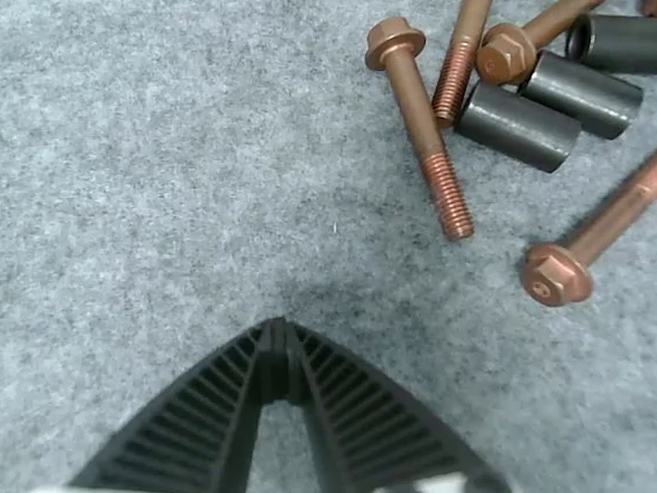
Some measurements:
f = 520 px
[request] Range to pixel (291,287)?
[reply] 6.3in
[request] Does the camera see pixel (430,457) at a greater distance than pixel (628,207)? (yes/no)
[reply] no
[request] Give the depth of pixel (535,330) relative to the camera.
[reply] 6.3in
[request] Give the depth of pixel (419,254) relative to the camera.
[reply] 6.5in
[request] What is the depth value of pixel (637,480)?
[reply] 5.9in
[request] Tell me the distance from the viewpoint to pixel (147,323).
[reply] 6.1in
